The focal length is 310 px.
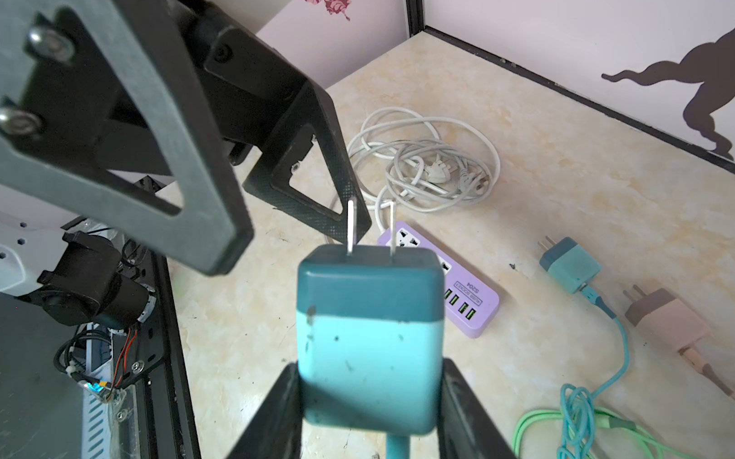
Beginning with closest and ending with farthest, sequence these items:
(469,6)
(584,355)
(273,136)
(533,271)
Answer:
(273,136) → (584,355) → (533,271) → (469,6)

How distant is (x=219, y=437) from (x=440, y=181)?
1.345ft

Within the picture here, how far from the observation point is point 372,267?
83 mm

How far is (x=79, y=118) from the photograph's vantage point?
85mm

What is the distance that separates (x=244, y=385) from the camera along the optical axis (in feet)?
1.275

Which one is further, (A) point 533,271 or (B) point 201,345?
(B) point 201,345

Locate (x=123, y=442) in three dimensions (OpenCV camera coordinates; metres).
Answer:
(-0.288, 0.234, 0.384)

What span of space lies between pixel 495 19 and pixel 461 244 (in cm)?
46.6

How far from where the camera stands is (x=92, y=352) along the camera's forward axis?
0.461 m

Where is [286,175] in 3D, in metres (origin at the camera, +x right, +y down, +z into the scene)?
(-0.045, -0.029, 0.168)

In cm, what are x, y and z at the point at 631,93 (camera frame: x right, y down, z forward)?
(41.4, -20.1, 46.1)

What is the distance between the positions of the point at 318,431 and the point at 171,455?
17.1cm

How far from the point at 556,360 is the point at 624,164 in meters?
0.283

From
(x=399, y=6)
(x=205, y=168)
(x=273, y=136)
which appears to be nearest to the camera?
(x=205, y=168)

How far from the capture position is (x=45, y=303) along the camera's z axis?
35.0 centimetres

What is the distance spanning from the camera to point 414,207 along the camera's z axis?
0.442 m

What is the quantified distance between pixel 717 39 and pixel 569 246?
1.023ft

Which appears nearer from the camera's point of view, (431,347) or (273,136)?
(431,347)

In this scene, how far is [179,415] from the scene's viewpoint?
1.278 feet

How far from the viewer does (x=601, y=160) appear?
1.411 feet

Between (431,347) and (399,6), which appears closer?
(431,347)

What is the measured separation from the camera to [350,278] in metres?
0.082

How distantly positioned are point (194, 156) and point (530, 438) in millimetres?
361
